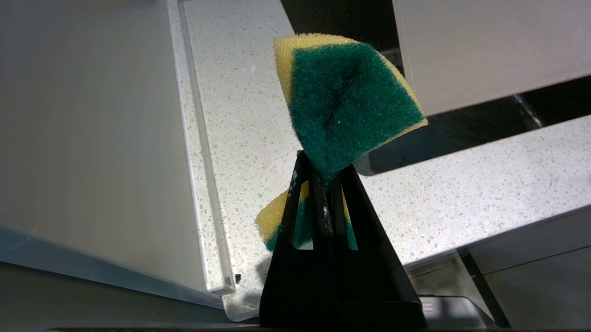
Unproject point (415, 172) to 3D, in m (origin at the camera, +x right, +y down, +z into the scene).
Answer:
(0.134, 0.003, 0.335)

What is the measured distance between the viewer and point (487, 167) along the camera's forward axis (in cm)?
33.5

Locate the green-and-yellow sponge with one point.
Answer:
(346, 97)

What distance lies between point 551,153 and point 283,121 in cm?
31.6

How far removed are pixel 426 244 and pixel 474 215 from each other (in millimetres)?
63

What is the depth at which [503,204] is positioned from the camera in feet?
1.03

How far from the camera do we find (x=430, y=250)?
297 mm

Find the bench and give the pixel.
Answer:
(462, 184)

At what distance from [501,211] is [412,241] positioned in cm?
10.3

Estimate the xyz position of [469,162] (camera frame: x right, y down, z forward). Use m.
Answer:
(0.197, -0.010, 0.338)

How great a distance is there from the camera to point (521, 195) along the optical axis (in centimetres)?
31.9

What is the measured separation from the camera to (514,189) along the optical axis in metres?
0.32

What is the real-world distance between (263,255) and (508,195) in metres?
0.27

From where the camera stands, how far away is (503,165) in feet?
1.10

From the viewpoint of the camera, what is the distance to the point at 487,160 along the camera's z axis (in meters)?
0.34

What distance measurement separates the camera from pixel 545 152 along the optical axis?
34.1cm
